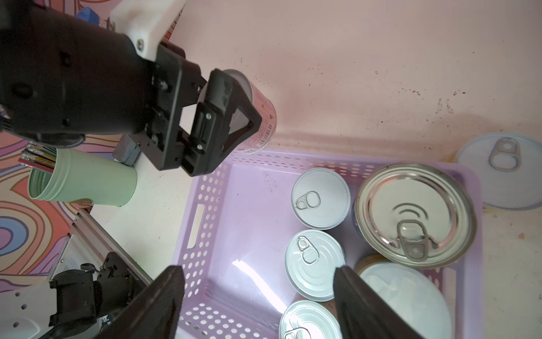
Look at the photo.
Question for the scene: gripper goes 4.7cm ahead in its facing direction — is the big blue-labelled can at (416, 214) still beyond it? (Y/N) Y.
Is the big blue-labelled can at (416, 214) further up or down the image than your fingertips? Up.
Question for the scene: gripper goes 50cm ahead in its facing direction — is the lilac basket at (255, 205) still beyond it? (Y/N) N.
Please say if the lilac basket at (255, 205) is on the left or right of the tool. left
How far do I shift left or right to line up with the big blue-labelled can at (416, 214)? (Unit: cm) right 14
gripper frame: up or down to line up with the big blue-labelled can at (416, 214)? down
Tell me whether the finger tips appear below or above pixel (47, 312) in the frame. Above.
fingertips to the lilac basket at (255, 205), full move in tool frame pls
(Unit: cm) left 1, down 12 and forward 22
